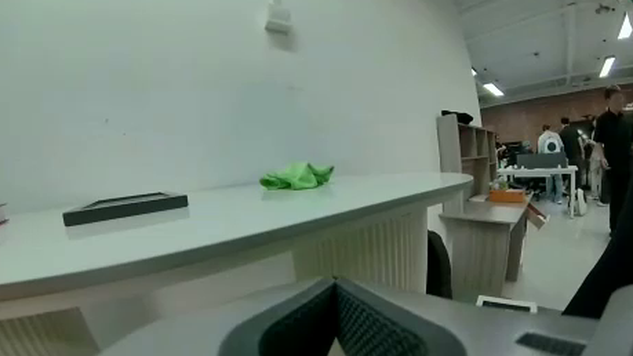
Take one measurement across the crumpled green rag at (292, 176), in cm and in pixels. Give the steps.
True size ≈ 13.9 cm
Edges: (259, 180), (332, 173)
Size in pixels = sqrt((332 - 259)^2 + (180 - 173)^2) = 73 px
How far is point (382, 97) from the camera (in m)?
0.90
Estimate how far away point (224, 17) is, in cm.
53.5
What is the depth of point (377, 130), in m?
0.87
